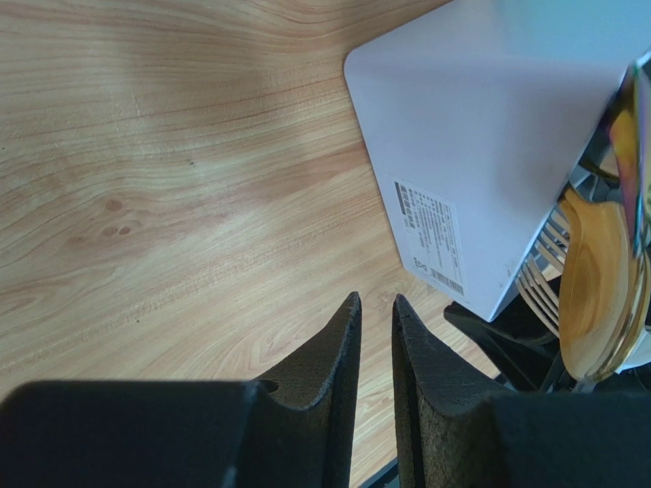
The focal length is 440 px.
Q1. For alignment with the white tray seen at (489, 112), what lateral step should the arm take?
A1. 0.039 metres to the right

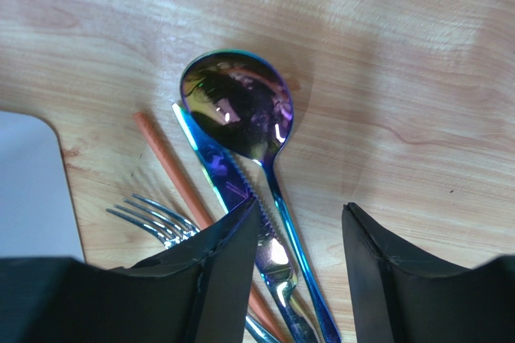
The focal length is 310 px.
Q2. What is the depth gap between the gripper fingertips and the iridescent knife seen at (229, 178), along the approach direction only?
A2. 0.007 metres

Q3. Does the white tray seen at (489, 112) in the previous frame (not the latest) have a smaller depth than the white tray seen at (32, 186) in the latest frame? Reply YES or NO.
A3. NO

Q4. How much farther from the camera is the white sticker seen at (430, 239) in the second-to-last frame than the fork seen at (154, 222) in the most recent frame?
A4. 0.076 metres

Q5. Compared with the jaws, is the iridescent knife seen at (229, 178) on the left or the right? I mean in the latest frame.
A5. Left

